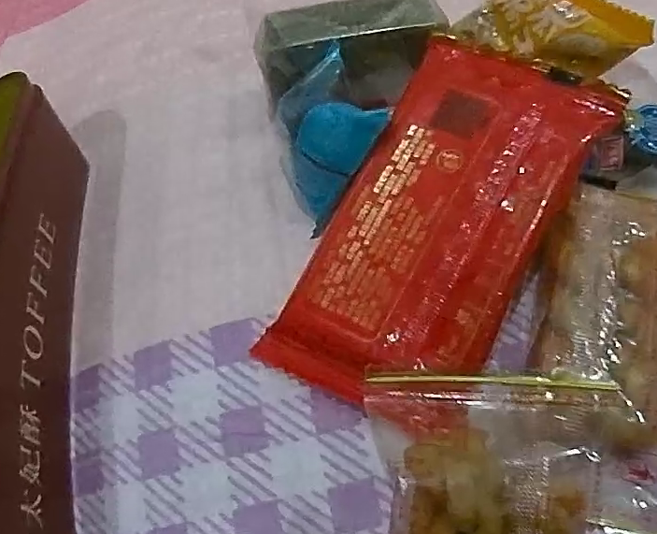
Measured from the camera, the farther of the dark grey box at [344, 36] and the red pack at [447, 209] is the dark grey box.
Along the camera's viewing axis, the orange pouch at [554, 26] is 6 in out.
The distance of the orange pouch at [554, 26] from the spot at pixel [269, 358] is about 5 in.
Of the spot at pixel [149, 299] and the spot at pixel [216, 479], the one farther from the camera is the spot at pixel [149, 299].
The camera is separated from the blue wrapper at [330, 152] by 6 in.
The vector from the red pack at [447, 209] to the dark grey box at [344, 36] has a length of 3 in.
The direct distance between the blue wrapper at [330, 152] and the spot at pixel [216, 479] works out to 4 in.
